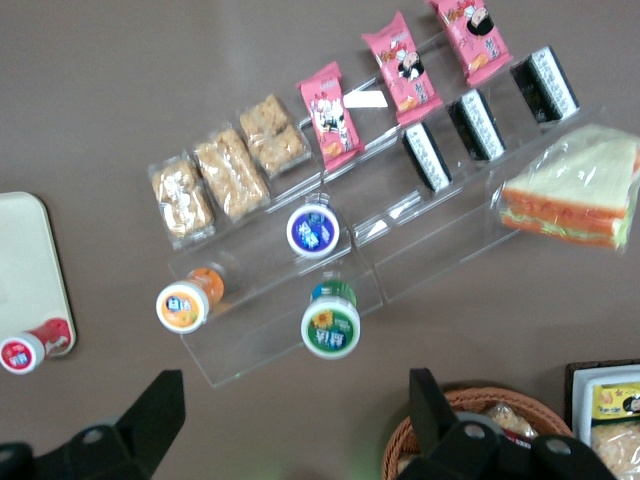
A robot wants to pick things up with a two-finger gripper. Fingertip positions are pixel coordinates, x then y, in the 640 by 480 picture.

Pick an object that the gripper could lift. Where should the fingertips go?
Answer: [[285, 210], [344, 243]]

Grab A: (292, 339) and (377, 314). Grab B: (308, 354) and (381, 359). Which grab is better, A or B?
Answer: A

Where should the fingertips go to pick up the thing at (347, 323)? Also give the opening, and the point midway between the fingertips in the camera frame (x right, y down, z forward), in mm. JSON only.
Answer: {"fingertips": [[294, 314], [368, 322]], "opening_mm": 74, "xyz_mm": [7, 77, 384]}

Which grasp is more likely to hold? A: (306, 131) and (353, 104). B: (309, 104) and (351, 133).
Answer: A

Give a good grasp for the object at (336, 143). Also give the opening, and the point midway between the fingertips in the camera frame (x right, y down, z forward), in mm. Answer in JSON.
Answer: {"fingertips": [[306, 127], [354, 109]], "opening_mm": 67, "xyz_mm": [8, -162, 511]}

